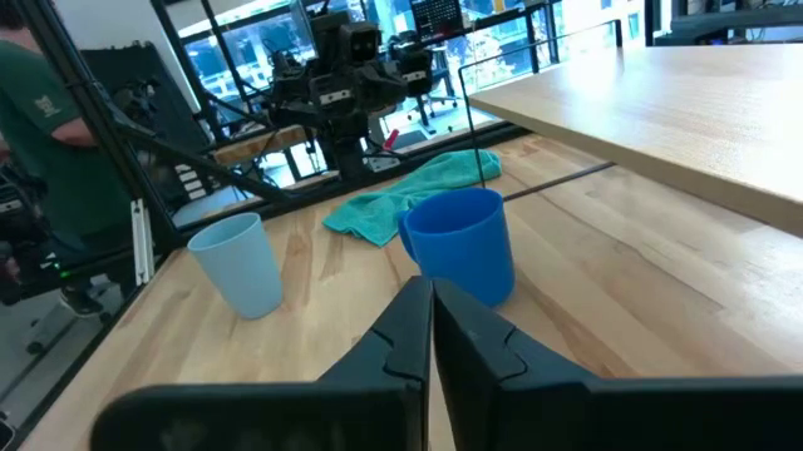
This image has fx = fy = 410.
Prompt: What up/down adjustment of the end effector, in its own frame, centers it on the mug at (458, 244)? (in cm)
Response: down: 7.2 cm

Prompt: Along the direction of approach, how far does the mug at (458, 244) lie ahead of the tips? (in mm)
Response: approximately 198 mm

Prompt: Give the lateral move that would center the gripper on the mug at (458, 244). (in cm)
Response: right: 3.5 cm

